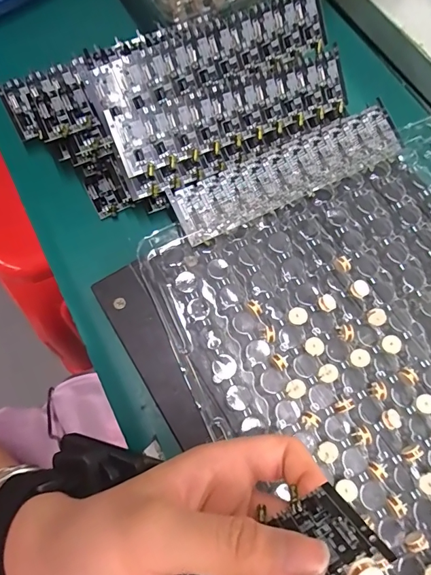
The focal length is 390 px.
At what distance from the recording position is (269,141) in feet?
0.888

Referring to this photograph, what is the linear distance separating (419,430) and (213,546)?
138mm

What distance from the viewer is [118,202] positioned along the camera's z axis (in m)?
0.278

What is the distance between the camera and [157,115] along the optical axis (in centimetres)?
24.9

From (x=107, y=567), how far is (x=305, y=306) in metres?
0.156

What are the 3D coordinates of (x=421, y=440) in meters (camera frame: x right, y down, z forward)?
(0.108, 0.080, 0.206)

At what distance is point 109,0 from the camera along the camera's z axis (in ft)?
1.285

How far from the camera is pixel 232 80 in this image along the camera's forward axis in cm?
25.9

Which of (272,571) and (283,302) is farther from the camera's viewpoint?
(283,302)

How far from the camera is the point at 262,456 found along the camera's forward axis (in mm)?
169

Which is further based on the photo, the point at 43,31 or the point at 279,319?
the point at 43,31

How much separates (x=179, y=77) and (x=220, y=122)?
0.123ft

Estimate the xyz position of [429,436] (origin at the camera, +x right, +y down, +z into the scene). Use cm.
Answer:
(11.3, 7.9, 20.7)

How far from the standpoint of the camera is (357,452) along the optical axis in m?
0.206

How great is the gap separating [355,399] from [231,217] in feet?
0.431

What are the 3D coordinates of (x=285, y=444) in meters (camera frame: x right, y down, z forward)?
(0.031, 0.069, 0.172)

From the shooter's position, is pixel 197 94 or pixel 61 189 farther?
pixel 61 189

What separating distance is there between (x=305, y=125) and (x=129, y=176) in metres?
0.127

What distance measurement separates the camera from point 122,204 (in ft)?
0.915

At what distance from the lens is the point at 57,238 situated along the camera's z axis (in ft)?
0.936

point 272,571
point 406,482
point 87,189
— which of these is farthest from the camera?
point 87,189

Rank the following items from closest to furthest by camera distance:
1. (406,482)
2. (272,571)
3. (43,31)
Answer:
(272,571)
(406,482)
(43,31)

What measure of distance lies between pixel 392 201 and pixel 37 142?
250mm
